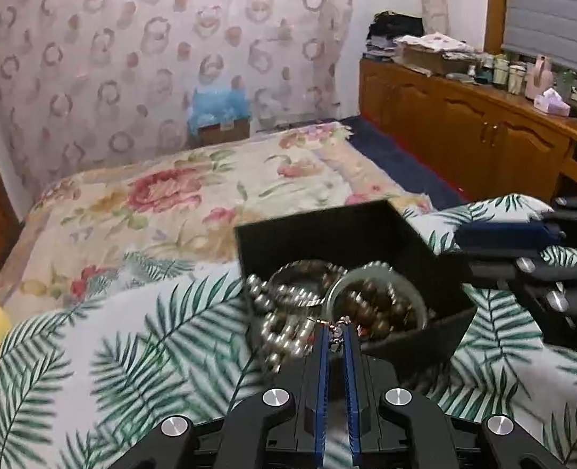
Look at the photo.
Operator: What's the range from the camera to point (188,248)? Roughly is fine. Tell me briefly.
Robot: Approximately 762 mm.
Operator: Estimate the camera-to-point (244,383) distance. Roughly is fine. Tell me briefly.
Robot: That's 201 mm.
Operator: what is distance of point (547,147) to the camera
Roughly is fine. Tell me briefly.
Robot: It's roughly 954 mm from the lens.
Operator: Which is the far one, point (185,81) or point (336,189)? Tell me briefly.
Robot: Point (185,81), I'd say.
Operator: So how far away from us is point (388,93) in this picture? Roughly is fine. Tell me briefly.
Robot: I'd estimate 1833 mm.
